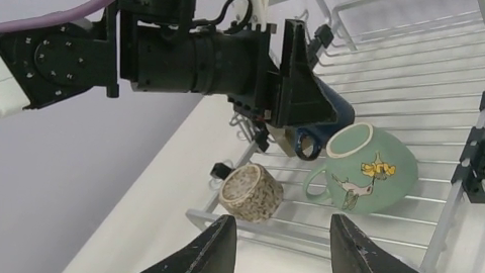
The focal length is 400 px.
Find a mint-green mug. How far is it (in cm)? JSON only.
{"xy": [370, 170], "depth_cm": 36.6}
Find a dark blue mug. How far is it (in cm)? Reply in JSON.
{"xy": [320, 132], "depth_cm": 44.7}
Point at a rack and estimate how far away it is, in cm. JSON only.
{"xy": [415, 77], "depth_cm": 56.6}
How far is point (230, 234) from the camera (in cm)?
12.9
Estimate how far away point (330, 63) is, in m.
0.73
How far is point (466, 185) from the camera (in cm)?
32.7
